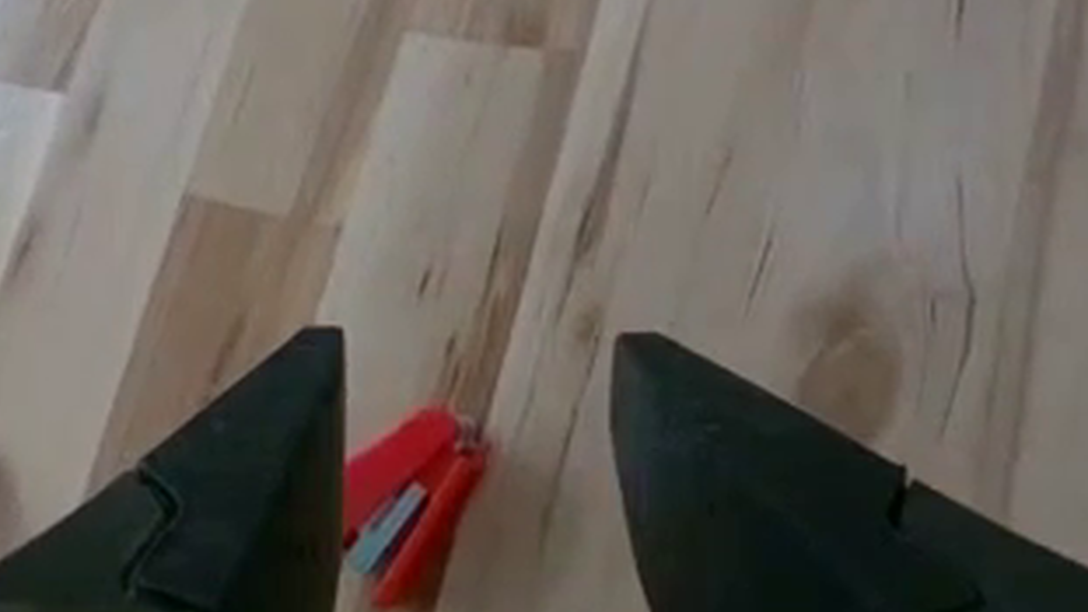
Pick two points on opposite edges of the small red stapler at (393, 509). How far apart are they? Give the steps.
Physical size ≈ 3.5 cm
Opposite edges: (363, 571), (443, 412)
Size in pixels = √((443 − 363)² + (571 − 412)²) = 178 px
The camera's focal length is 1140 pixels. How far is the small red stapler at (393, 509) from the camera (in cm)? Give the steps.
Depth = focal length × physical size ÷ size in pixels = 1140 × 3.5 ÷ 178 = 22.4 cm
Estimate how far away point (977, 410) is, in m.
0.206
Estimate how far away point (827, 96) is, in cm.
23.2
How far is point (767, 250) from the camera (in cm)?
22.7
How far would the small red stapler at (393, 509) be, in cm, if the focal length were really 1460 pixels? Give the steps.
Depth = focal length × physical size ÷ size in pixels = 1460 × 3.5 ÷ 178 = 28.7 cm
